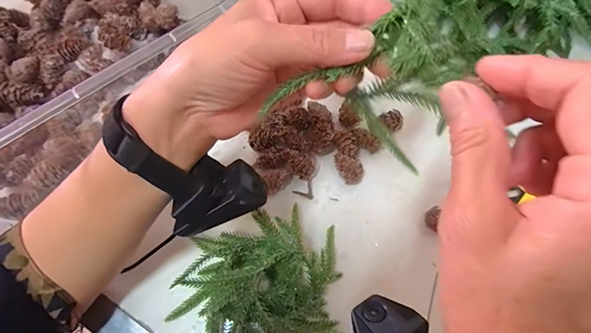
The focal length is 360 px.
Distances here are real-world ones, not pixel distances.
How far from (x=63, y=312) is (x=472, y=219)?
0.953 feet

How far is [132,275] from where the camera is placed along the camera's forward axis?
0.33 m

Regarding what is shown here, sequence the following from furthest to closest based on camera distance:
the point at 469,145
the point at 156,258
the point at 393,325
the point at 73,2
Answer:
the point at 73,2
the point at 156,258
the point at 393,325
the point at 469,145

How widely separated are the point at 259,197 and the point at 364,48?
0.11 meters

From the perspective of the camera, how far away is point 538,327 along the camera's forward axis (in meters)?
0.10

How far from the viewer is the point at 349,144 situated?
0.37 metres

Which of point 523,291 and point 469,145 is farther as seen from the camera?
point 469,145

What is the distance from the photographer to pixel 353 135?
0.38 metres

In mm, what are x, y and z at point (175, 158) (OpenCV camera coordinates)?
(-73, -5, 216)

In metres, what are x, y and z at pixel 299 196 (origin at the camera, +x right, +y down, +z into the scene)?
(0.004, 0.031, 0.366)

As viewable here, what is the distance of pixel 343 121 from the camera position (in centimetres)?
38.6

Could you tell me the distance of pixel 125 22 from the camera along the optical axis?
399 mm

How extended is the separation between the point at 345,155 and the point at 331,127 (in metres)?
0.04

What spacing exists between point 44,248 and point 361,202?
0.888 feet

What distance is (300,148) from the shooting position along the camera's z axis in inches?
14.47

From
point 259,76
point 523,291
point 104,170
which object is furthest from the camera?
point 104,170

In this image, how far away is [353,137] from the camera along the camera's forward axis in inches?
14.68

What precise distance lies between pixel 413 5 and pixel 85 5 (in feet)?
1.29

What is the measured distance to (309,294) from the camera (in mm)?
307

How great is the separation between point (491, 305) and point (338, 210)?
0.25 metres

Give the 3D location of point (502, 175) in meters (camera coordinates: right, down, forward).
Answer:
(0.074, 0.003, 0.127)

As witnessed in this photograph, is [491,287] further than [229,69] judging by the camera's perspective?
No

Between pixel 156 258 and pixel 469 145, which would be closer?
pixel 469 145
